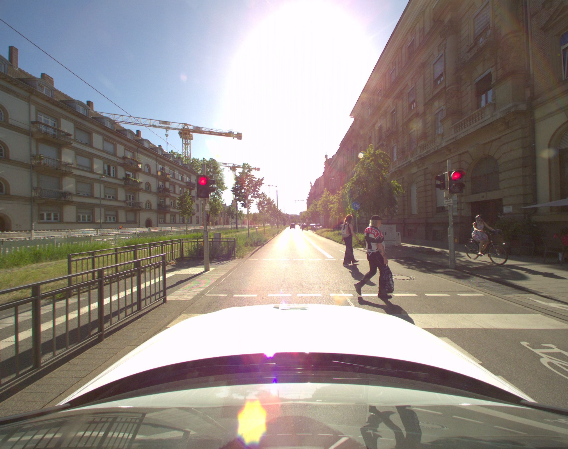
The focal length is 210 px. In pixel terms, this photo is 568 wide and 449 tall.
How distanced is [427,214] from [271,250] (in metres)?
12.5

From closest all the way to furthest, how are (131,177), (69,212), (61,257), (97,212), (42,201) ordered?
(61,257) → (42,201) → (69,212) → (97,212) → (131,177)

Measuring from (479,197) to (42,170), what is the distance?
36375mm

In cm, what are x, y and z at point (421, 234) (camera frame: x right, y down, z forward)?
(1063, 87, 1687)

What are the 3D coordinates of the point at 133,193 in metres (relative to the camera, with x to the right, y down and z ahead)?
(-24.68, -4.65, 33.94)

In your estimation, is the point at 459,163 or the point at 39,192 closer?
the point at 459,163

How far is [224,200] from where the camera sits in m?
69.6

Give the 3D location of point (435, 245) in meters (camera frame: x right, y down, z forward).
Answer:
(8.93, 1.33, 12.89)

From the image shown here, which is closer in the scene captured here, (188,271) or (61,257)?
(188,271)

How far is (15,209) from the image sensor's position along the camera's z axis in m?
19.3

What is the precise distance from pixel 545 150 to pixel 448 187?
5.46m

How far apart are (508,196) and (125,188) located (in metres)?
41.1

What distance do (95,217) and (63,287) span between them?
95.5 ft

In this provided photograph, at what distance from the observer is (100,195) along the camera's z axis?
27.8 metres

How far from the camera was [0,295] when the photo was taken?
514 centimetres

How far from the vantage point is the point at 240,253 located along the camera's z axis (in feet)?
34.7

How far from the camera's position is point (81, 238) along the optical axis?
555 inches

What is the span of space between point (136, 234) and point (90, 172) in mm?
15119

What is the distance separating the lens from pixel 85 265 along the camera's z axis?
8.82 metres

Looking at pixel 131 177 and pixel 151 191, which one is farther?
pixel 151 191

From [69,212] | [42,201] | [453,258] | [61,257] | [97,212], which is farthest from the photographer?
[97,212]

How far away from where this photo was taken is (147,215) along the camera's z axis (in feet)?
121

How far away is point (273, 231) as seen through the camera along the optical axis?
105 ft
